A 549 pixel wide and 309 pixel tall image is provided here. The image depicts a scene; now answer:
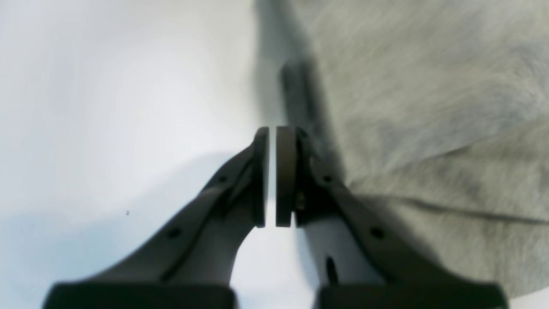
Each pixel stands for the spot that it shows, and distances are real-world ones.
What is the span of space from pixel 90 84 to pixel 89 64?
1.8 cm

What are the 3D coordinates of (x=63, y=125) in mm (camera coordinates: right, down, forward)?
(-183, -26, 196)

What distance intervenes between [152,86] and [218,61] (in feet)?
0.198

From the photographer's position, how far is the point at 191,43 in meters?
0.167

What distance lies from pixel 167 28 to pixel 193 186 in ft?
0.394

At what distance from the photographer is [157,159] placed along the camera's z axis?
0.580ft

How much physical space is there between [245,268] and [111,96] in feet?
0.570

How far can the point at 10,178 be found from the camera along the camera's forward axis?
0.192 m

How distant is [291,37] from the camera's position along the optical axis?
145 millimetres

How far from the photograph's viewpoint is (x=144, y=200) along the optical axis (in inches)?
7.10

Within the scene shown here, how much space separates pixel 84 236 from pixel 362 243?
0.725 feet

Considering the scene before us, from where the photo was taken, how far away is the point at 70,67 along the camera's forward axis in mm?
200

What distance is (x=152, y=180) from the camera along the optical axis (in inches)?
7.02

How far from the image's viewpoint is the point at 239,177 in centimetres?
8.9

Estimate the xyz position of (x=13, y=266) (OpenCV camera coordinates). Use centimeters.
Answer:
(-22.4, 9.2, 19.0)

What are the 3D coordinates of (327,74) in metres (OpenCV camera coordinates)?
(0.030, -0.050, 0.142)

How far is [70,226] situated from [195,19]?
0.190 m

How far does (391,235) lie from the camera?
0.064 metres
